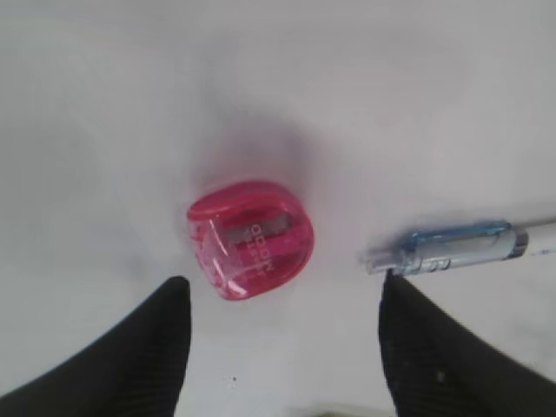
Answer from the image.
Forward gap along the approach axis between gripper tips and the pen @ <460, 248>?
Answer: 44 millimeters.
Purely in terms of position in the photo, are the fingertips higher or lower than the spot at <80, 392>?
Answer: Higher.
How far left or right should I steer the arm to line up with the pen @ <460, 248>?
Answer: Right by 66 millimeters.
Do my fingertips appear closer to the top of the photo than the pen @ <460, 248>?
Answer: No.
